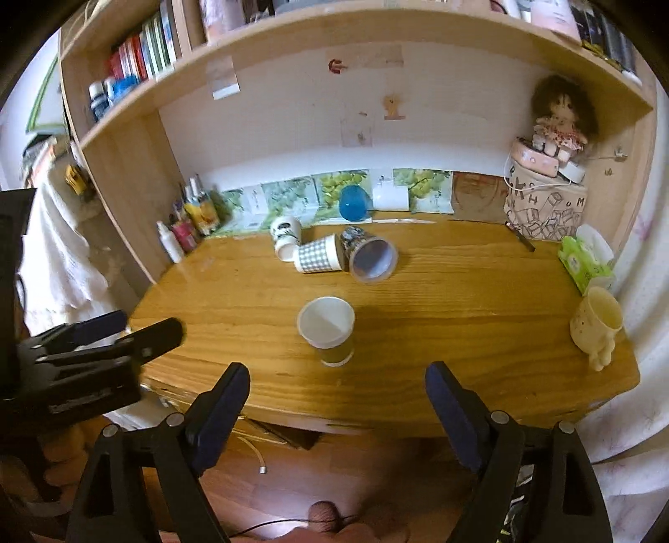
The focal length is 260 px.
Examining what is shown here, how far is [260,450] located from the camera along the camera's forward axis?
0.939 metres

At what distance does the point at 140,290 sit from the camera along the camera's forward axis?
2.050ft

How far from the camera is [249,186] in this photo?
685 mm

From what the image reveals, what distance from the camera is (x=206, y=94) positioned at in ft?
1.529

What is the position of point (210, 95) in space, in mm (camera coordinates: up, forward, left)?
(535, 468, 344)

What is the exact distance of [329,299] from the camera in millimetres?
348

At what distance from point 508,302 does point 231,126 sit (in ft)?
2.547

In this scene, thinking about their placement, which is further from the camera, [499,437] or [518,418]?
[518,418]

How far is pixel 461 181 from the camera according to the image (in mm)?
581

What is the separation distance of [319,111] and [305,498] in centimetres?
128.5

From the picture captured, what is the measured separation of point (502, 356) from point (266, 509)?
1052 mm

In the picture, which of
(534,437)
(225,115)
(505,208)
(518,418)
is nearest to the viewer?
(534,437)

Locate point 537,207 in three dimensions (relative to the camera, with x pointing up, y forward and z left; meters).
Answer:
(0.202, 0.441, -0.459)

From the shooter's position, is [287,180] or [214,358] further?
[287,180]

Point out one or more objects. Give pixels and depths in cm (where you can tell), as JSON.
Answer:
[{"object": "dark patterned cup", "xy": [370, 255], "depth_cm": 46.1}, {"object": "striped cup", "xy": [320, 255], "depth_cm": 47.3}, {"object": "green tissue pack", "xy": [586, 259]}, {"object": "white printed cup", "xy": [285, 237], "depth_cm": 53.0}, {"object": "blue cup", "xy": [353, 202], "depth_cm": 61.2}, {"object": "wooden desk", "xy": [460, 318], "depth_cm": 39.6}]

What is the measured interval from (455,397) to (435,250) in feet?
1.572

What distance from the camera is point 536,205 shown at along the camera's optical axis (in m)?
0.439

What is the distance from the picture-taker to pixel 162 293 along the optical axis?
0.571 meters
